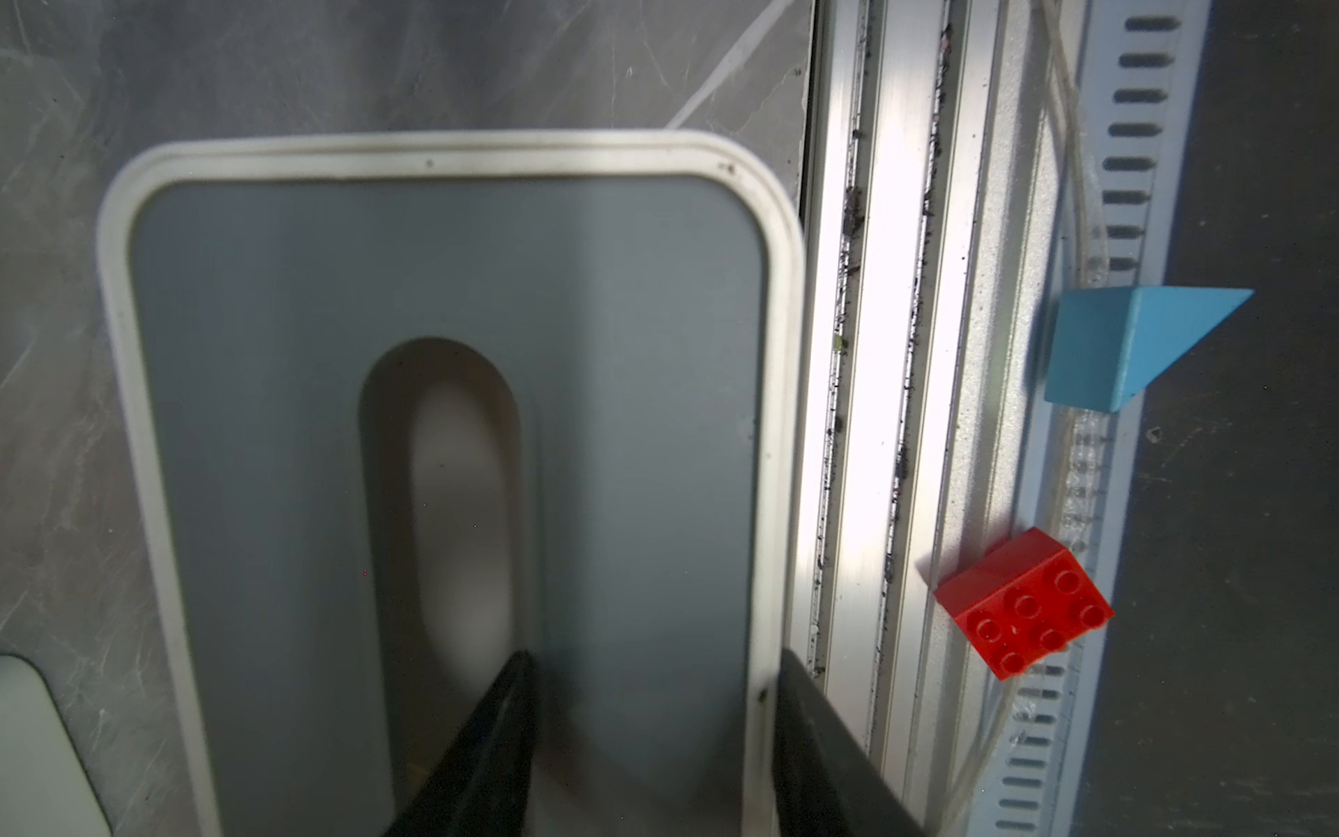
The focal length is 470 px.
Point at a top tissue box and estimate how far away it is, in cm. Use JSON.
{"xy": [450, 289], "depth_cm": 7.6}
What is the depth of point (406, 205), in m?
0.075
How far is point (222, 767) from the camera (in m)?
0.092
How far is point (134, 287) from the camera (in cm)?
7.9
